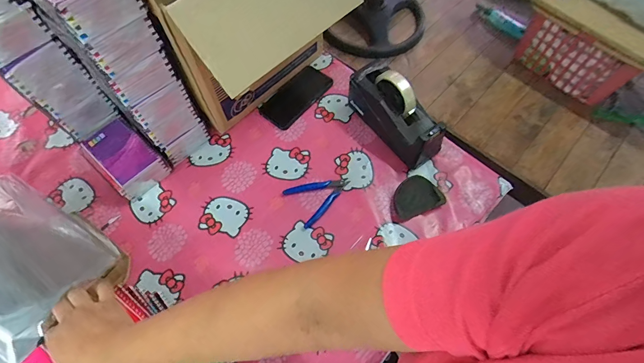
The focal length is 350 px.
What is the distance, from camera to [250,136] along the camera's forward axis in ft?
2.362

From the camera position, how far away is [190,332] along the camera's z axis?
0.345 metres

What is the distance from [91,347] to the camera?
0.373 m

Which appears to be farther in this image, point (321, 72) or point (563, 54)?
point (563, 54)

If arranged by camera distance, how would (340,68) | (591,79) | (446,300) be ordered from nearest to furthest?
(446,300) < (340,68) < (591,79)

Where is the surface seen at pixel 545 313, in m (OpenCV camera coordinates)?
(0.120, 0.070, 0.189)

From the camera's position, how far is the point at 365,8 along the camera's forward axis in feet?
3.986

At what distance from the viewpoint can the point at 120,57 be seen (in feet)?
1.596

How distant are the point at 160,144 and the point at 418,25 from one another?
3.289ft

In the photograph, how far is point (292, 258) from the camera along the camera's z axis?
610 mm

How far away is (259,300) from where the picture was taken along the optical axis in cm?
31.6

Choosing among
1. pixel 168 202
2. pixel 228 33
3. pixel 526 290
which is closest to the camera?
pixel 526 290

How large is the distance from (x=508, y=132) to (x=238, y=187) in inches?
36.69

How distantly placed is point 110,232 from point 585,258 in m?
0.677

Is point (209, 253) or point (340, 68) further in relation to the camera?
point (340, 68)

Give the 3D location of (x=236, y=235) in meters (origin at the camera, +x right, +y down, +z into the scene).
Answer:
(-0.151, 0.096, 0.630)

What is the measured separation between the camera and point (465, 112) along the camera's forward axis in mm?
1169

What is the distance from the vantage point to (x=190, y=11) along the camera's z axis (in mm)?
467

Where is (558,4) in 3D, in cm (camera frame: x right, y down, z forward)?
(67.3, -50.2, 100.7)

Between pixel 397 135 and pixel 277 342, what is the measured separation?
440 mm

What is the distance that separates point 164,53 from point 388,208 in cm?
44.4

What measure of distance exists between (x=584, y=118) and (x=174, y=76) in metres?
1.303

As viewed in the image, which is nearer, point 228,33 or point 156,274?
point 228,33
